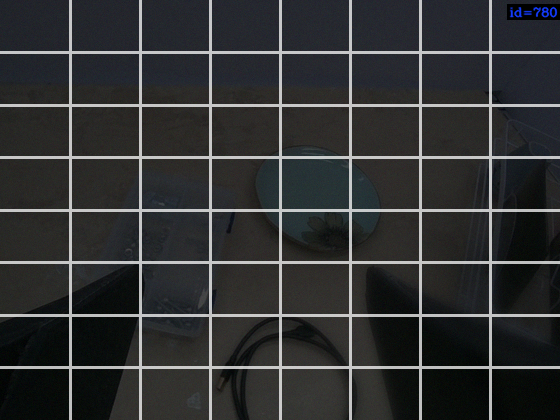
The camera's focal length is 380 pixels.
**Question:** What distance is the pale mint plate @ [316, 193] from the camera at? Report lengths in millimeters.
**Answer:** 601 millimetres

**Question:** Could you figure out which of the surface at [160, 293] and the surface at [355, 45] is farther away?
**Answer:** the surface at [355, 45]

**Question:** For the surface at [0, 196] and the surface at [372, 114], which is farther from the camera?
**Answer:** the surface at [372, 114]

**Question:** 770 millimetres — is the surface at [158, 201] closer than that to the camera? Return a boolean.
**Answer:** true

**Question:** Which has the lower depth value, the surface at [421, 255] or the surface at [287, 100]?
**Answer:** the surface at [421, 255]

